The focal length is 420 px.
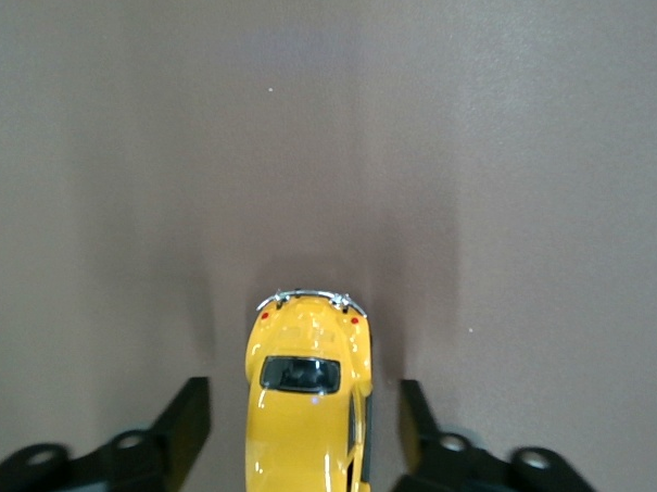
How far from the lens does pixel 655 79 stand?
0.464ft

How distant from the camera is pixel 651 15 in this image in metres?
0.139

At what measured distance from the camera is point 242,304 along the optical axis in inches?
6.64

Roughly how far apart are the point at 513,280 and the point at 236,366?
11.4 cm

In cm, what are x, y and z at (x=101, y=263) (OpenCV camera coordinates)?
(-9.4, 0.7, 17.4)

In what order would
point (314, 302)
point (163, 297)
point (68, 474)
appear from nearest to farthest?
1. point (68, 474)
2. point (314, 302)
3. point (163, 297)

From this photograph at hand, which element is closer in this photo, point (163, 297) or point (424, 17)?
point (424, 17)

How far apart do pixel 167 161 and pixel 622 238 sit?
0.567 feet

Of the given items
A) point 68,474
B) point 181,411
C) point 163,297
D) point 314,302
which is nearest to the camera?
point 68,474

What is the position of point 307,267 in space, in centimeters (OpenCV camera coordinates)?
(-0.8, 0.8, 16.4)

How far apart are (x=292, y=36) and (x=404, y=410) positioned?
137mm

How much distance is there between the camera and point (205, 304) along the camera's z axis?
171mm

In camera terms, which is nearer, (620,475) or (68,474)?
(68,474)

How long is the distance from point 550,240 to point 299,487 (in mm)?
121

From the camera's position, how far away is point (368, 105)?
0.153 metres

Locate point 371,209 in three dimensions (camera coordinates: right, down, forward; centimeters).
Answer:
(1.6, -1.4, 15.8)

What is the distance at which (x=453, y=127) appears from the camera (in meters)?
0.151

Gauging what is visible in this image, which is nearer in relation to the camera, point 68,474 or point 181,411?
point 68,474

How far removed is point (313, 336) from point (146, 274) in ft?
0.256

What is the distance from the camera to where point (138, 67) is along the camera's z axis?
0.162 meters

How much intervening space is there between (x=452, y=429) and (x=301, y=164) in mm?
119

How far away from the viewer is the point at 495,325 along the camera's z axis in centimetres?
15.8

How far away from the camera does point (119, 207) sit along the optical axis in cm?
17.0
